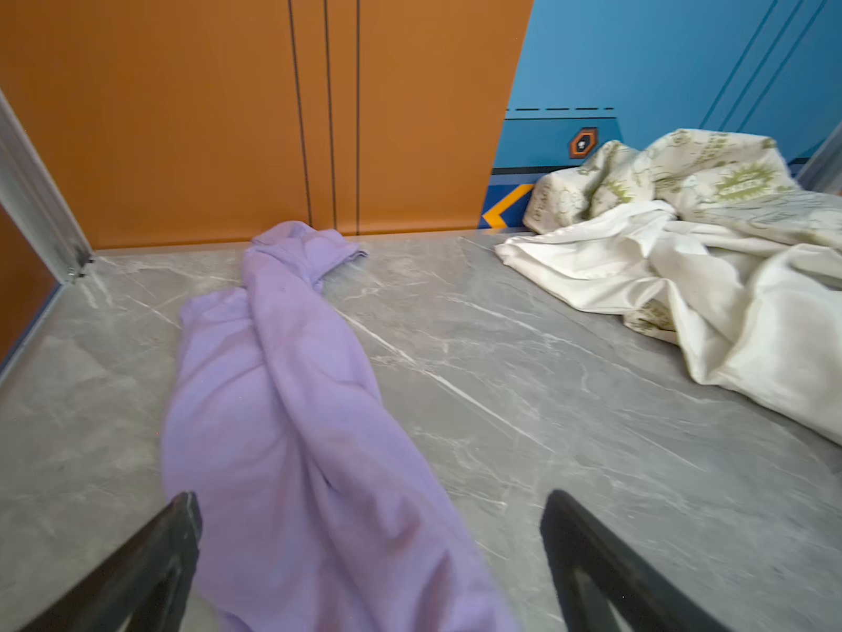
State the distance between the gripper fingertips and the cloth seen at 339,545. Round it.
It measures 17 cm.

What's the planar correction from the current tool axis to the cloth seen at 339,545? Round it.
Go 2 cm left and 15 cm down.

